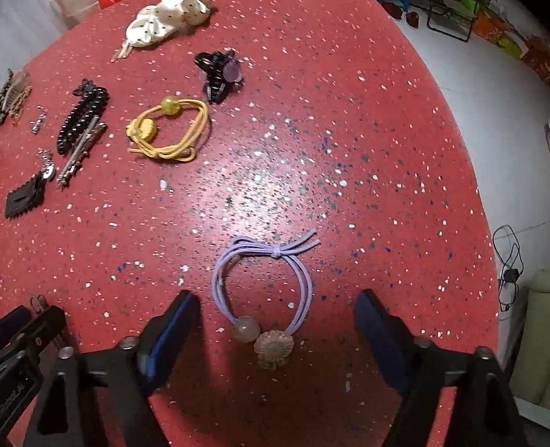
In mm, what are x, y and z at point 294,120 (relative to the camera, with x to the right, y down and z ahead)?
(12, -64, 140)

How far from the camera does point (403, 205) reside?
129 millimetres

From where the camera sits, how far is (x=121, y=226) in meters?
0.127

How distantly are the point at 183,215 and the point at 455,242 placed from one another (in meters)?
0.168

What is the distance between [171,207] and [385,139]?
13.9 centimetres

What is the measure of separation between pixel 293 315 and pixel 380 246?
60 millimetres

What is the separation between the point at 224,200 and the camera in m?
0.129

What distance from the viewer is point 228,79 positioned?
5.33 inches

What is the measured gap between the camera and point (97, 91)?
0.141 metres

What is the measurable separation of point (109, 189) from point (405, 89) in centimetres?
22.8

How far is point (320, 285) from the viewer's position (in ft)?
0.394

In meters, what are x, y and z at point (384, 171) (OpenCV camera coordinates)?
(0.066, -0.032, 0.133)

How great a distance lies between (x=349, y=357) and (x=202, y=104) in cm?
17.2

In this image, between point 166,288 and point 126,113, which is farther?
point 126,113

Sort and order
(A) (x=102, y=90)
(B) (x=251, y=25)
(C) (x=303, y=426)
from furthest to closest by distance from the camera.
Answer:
(B) (x=251, y=25) > (A) (x=102, y=90) > (C) (x=303, y=426)

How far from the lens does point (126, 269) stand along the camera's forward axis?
121 mm

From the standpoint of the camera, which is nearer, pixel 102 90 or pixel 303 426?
pixel 303 426

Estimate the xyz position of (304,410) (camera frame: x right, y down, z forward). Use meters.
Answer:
(0.017, 0.105, 0.105)

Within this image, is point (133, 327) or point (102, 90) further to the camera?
point (102, 90)

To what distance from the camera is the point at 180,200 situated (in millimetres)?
129

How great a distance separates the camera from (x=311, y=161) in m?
0.134

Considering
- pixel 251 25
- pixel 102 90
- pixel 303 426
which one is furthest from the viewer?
pixel 251 25

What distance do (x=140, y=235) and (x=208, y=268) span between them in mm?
47
